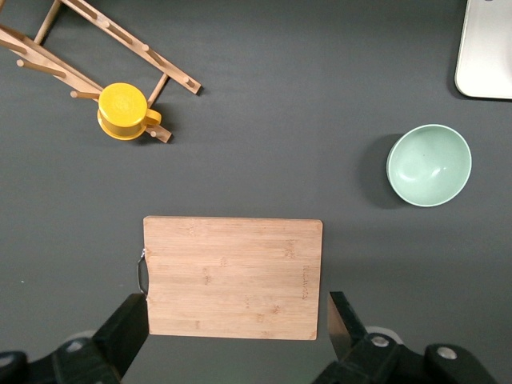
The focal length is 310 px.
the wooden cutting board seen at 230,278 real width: 0.33 meters
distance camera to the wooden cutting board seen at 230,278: 0.59 meters
